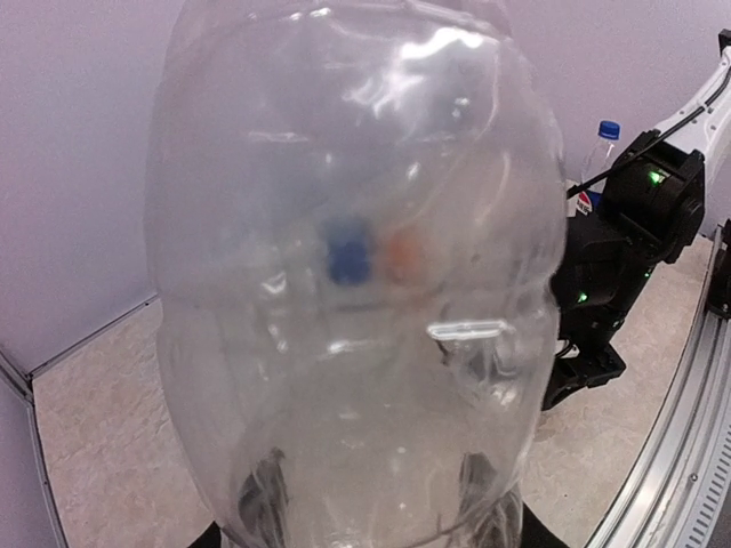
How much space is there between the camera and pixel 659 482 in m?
0.313

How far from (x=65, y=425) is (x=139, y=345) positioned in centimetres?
17.9

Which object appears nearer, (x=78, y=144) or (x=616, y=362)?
(x=616, y=362)

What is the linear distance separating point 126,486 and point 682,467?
2.116 feet

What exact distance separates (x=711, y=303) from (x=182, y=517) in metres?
0.793

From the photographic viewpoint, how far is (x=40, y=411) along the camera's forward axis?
18.19 inches

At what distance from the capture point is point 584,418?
0.397 m

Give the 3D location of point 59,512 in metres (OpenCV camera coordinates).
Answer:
(-0.387, 0.300, 0.341)

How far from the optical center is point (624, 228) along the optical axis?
26.0cm

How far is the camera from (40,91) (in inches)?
15.65

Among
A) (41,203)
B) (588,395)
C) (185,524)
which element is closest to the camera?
(185,524)

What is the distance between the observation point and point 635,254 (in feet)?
0.836

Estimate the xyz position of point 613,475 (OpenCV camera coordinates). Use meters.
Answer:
(0.262, 0.213, 0.335)

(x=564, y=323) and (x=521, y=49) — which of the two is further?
(x=521, y=49)

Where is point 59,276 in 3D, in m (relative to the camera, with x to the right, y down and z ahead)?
(-0.503, 0.004, 0.529)

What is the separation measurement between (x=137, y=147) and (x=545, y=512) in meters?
0.728

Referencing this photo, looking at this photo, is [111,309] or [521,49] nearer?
[111,309]

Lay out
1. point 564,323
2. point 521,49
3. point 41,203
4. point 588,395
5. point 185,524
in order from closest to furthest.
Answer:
1. point 564,323
2. point 185,524
3. point 588,395
4. point 41,203
5. point 521,49

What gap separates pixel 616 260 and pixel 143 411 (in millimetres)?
560

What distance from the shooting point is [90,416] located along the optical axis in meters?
0.459

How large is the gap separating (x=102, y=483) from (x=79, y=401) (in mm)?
159

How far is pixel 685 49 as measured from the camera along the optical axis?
52.3 centimetres

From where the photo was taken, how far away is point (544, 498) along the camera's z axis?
0.335m
